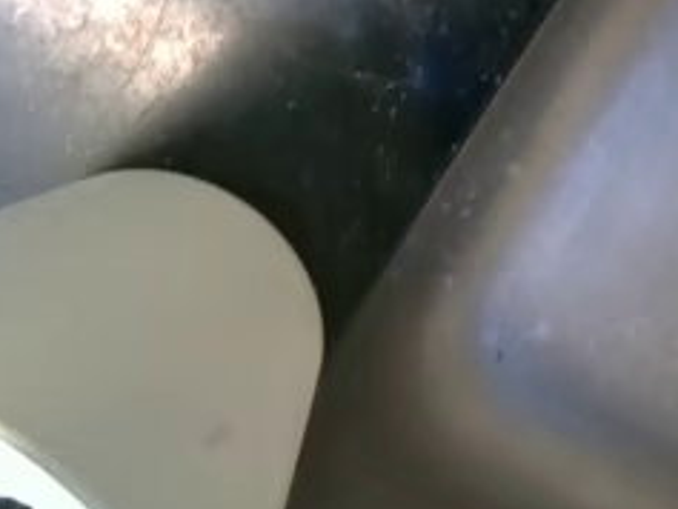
Prompt: From the viewpoint of this shot, is the spot at pixel (290, 213) under 0.4 meters away? True or false?
Response: True

Prompt: How far is the spot at pixel (55, 147) from the spot at pixel (267, 321) in metres? Round it. Tell me briefly.
Response: Roughly 0.05 meters in a straight line.

Prompt: Is the spot at pixel (55, 147) farther from the camera than the spot at pixel (267, 321), or is it the other way around? Tell me briefly.
Response: The spot at pixel (55, 147) is more distant.

Prompt: Tell me the distance from the viewpoint to the spot at pixel (333, 10). [metres] Round it. Tell me briefly.
Response: It's about 0.15 meters away.

